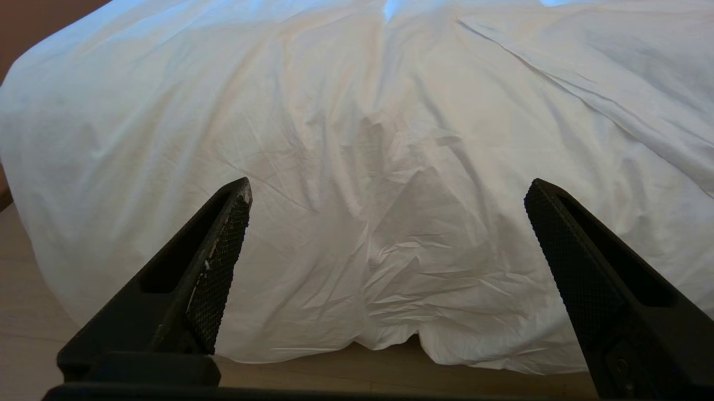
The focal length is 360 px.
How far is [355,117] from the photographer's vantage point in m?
0.45

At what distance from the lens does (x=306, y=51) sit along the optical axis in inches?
19.90

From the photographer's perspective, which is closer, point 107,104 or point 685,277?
point 685,277

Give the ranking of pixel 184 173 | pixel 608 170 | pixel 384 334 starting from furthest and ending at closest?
pixel 384 334 → pixel 184 173 → pixel 608 170

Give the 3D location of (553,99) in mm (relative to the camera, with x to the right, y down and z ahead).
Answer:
(241, -124, 448)

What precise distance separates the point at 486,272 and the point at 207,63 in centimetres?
46.4

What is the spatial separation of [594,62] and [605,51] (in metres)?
0.03

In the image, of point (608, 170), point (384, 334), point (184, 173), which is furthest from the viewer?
point (384, 334)

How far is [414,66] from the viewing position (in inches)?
18.79

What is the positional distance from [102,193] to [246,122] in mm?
235

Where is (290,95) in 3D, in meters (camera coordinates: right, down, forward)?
(-0.084, -0.133, 0.468)

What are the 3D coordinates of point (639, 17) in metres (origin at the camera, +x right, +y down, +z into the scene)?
(0.379, -0.246, 0.490)

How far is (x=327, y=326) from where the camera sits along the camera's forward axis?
54.7 cm

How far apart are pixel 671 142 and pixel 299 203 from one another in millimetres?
437

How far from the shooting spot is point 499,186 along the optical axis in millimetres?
422

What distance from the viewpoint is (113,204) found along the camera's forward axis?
0.51 metres

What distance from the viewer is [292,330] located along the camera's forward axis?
561 millimetres

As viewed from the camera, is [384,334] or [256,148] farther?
[384,334]

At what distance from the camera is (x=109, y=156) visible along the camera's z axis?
0.49 meters

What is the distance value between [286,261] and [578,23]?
54.3 cm

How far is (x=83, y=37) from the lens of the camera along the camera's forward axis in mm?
563

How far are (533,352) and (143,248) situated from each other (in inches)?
22.83

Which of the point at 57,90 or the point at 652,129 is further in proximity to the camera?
the point at 57,90
